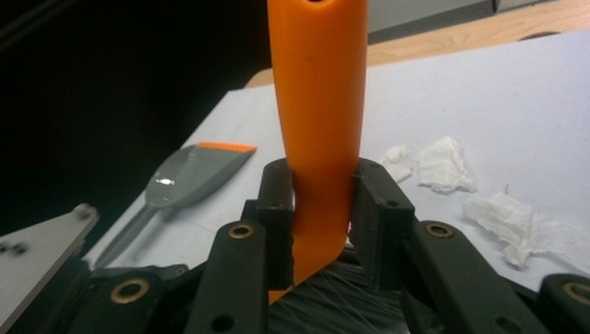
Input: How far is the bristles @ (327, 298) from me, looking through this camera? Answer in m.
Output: 0.228
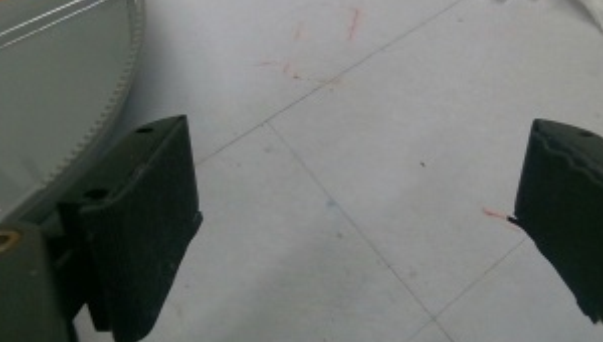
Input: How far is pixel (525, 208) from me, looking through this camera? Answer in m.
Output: 0.099
